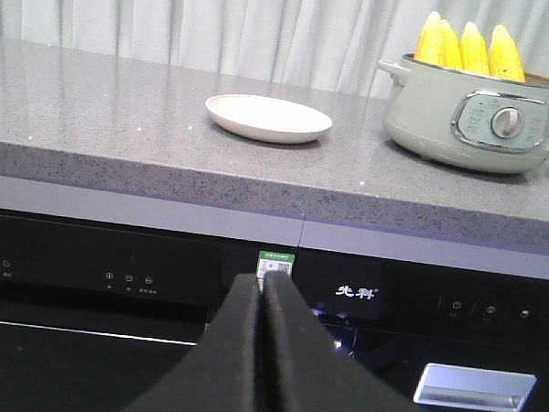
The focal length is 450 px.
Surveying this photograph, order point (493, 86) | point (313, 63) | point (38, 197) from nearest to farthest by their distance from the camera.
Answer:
point (38, 197), point (493, 86), point (313, 63)

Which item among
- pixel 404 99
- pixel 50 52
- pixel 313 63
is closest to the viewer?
pixel 404 99

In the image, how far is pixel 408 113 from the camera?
661 millimetres

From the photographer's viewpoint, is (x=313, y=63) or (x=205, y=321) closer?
(x=205, y=321)

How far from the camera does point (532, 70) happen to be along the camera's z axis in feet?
3.657

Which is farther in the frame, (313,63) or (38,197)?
(313,63)

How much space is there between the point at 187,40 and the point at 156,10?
93 millimetres

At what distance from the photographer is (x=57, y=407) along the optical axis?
0.657m

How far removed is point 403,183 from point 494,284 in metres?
0.176

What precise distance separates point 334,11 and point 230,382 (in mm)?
1087

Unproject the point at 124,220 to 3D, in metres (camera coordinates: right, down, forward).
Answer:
(-0.179, 0.017, 0.540)

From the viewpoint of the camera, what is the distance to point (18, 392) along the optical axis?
0.641m

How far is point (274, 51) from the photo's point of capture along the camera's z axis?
106.7 cm

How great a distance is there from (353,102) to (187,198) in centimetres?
61.6

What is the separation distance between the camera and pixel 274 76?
109.8cm

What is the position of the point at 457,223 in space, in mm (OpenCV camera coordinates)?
(213, 21, 542)

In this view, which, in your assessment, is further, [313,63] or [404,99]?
[313,63]

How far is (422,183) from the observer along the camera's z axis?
0.591m

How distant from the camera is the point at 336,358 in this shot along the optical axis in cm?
7.9

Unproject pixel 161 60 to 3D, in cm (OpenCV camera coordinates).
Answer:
(-27.0, -34.7, 106.9)

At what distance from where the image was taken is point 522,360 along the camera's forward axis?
25.90 inches

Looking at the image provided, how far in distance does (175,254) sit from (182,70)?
0.617 metres

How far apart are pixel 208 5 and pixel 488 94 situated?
0.675m
